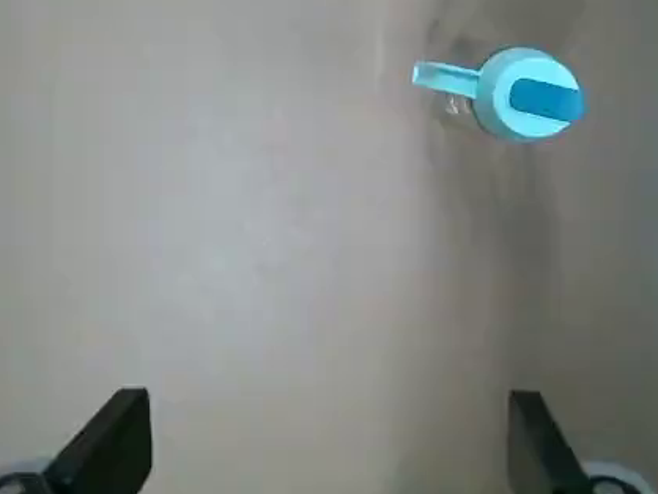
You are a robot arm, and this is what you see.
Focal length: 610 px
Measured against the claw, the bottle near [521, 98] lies right.
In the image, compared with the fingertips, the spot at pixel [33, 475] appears lower.
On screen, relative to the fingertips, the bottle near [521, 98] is higher.
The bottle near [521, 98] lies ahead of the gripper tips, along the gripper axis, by 26.4 centimeters.
